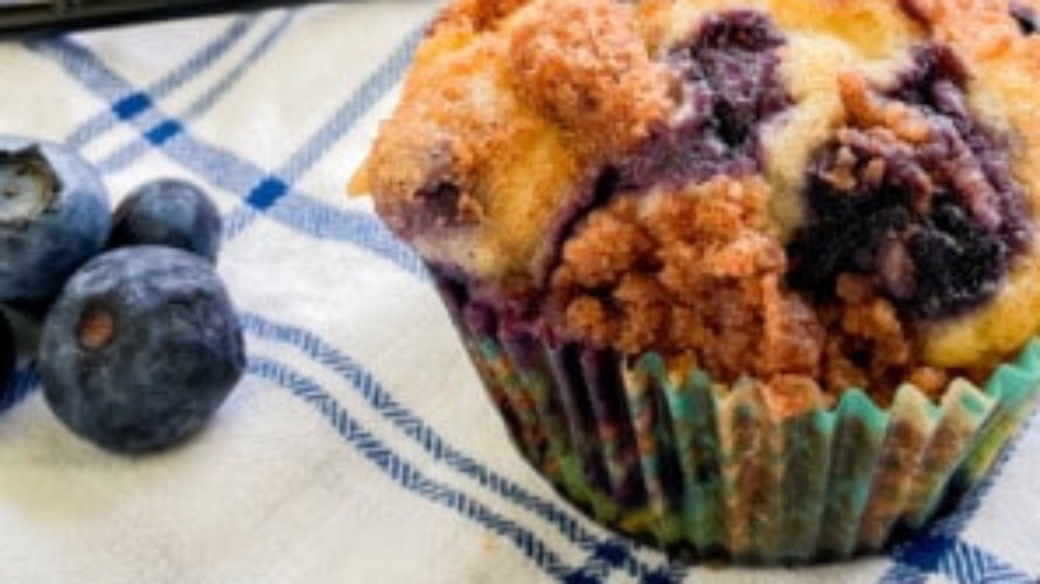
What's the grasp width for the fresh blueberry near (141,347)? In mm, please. 18
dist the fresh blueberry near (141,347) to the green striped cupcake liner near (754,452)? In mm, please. 60
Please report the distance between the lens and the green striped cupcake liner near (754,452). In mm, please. 251
